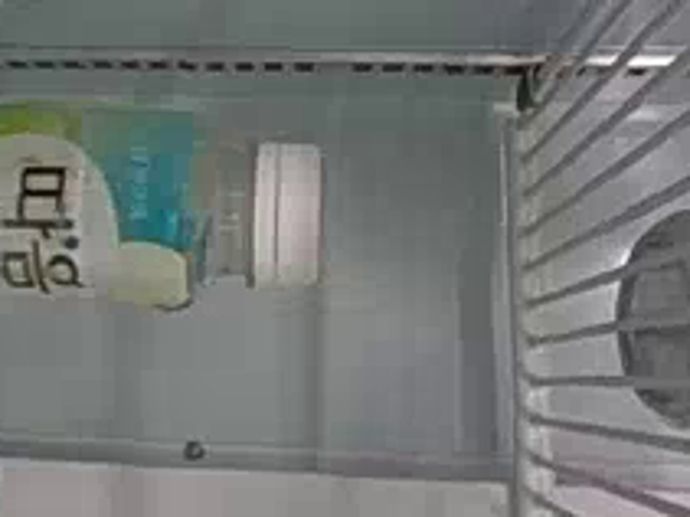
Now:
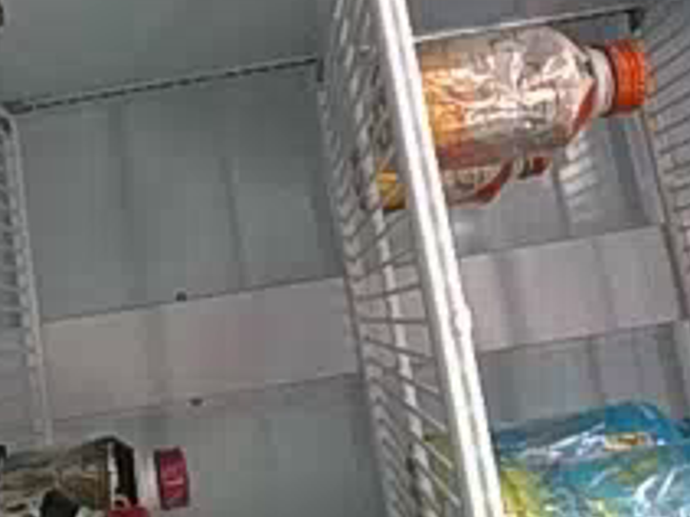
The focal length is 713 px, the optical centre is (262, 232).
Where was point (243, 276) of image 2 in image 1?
[314, 436]
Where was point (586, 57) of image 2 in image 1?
out of view
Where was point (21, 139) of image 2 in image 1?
out of view
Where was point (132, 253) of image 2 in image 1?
[123, 354]
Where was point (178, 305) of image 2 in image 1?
[184, 475]
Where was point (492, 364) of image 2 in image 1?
out of view
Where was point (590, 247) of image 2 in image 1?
out of view
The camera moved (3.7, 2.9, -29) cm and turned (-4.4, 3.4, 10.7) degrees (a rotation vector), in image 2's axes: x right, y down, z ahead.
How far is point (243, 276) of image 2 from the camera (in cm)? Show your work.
Same point in image 1: (314, 436)
Lens distortion: small
Corrected for the turn = (314, 436) rotated by (4.4, -3.4, -10.7) degrees = (302, 369)
Shift in y = 369 − 276 = 93 px
Pixels from centre = 369 − 232 = 137 px
Depth = (focal length × move down − pixels from centre × move ahead) ÷ shift = (713 × 2.9 − 137 × (-29)) ÷ 93 = (2067.7 − (-3973)) ÷ 93 = 6040.7 ÷ 93 = 65.0 cm
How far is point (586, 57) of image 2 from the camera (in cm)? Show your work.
Same point in image 1: out of view, so can't triangulate
Estimated depth ≈ 34.9 cm
